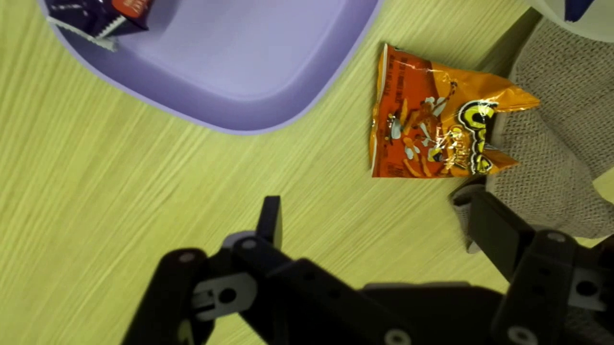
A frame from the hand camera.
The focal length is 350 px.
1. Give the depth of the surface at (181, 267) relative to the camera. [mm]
roughly 103 millimeters
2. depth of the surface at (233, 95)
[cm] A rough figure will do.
roughly 28 centimeters
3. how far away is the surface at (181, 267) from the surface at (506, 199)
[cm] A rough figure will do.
roughly 30 centimeters
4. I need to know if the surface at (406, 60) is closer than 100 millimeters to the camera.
no
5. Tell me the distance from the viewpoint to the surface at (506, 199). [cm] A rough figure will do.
roughly 31 centimeters
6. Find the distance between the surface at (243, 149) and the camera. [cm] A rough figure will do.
roughly 32 centimeters
